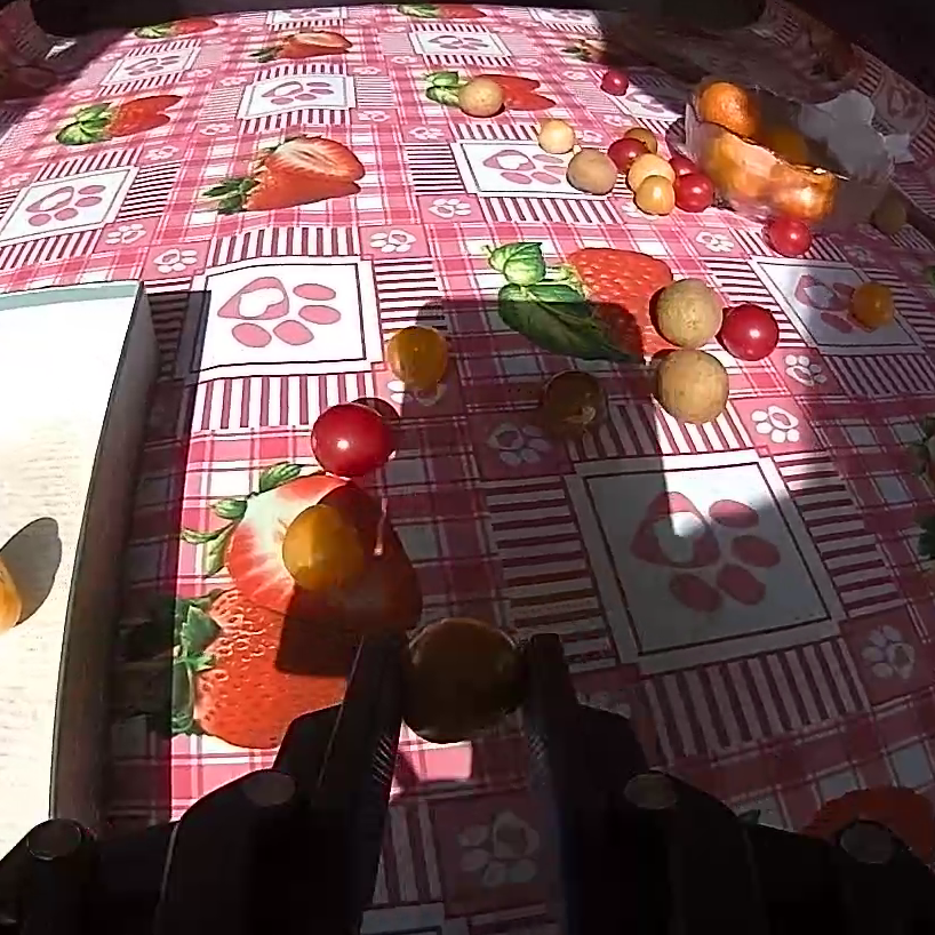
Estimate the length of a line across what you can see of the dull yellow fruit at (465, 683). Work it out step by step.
Actual span ≈ 2.1 cm
Endpoints: (465, 618), (465, 740)
Span in the image = 740 - 618 = 122 px
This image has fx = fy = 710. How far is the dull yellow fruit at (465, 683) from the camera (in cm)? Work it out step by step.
Distance = focal length · actual span / span in the image = 710 · 2.1 / 122 = 12.2 cm
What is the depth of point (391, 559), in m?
0.192
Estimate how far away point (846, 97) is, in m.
0.380
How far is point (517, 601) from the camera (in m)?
0.187
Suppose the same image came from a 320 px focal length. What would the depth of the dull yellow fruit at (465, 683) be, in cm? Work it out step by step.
Distance = focal length · actual span / span in the image = 320 · 2.1 / 122 = 5.5 cm
